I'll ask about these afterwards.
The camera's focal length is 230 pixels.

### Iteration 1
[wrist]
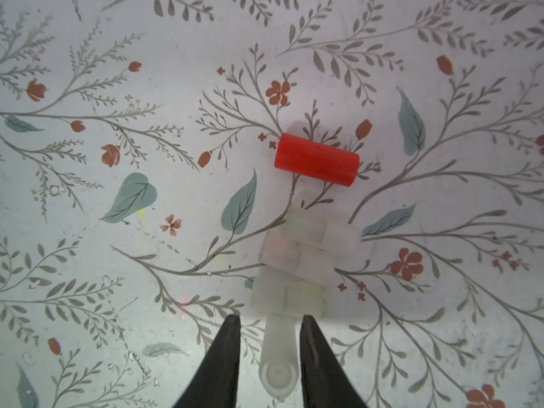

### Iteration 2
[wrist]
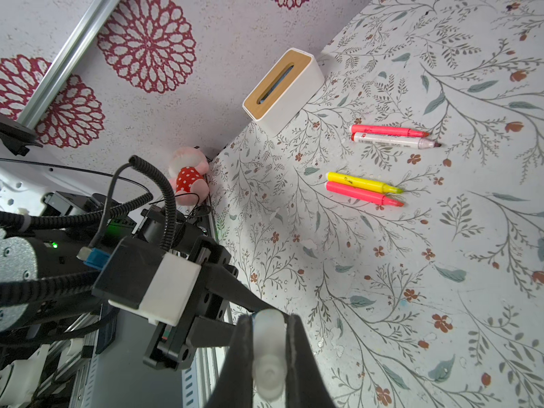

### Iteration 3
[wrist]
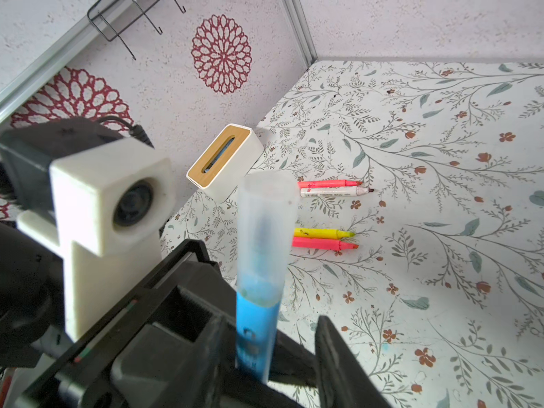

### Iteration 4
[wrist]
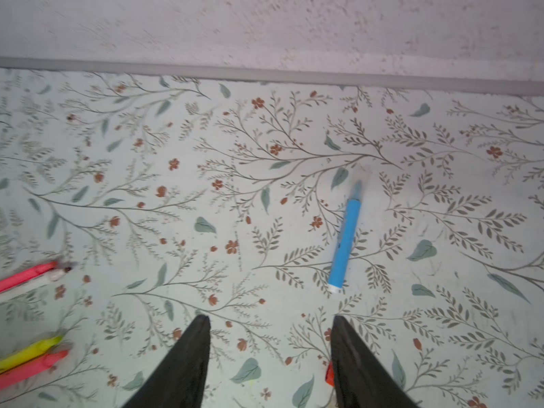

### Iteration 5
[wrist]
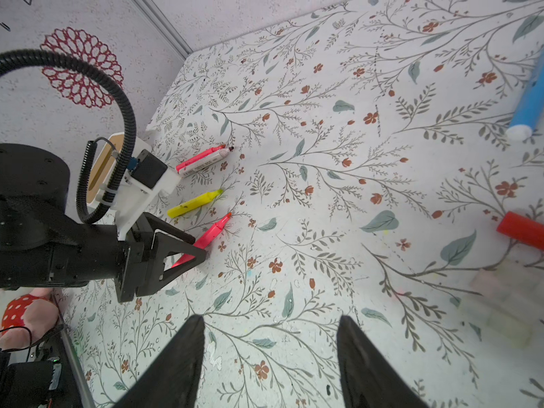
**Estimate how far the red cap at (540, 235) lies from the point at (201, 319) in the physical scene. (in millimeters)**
Approximately 222mm

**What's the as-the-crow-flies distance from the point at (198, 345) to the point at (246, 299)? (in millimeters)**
Approximately 190mm

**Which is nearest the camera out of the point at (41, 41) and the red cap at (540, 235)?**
The red cap at (540, 235)

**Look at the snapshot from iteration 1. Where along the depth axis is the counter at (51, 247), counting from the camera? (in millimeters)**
Approximately 128mm

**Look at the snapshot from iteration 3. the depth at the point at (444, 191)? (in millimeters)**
Approximately 315mm

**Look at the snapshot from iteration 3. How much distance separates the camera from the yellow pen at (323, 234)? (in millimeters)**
Approximately 360mm

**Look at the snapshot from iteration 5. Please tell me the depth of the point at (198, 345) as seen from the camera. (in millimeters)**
Approximately 89mm

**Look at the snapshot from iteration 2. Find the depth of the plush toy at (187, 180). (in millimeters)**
Approximately 592mm

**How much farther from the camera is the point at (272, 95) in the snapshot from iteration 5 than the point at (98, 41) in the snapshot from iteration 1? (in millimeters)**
271mm

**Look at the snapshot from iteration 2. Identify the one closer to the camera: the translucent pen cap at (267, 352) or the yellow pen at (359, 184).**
The translucent pen cap

